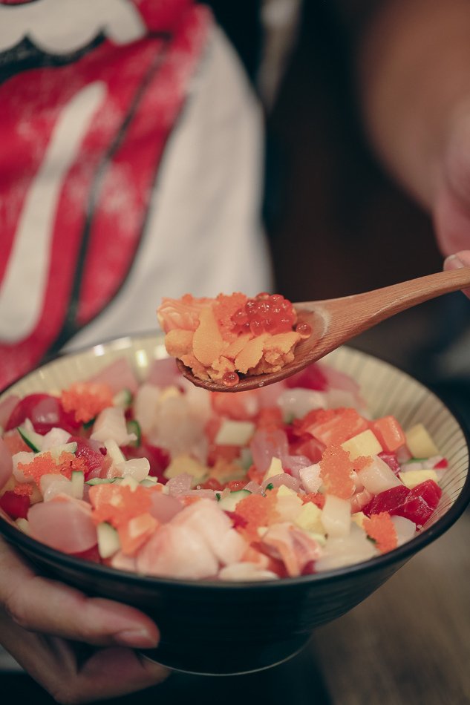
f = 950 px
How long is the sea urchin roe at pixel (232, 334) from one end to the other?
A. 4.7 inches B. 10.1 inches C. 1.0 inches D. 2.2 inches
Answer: D
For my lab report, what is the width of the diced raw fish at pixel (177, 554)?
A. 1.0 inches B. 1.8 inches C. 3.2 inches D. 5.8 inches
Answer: A
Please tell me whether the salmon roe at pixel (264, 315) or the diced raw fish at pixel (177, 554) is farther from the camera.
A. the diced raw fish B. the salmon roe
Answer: B
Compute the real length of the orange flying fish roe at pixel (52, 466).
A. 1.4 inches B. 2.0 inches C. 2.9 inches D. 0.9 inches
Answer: D
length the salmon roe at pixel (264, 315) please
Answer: 1.0 inches
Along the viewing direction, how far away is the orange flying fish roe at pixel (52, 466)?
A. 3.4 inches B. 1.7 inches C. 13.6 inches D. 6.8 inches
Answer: C
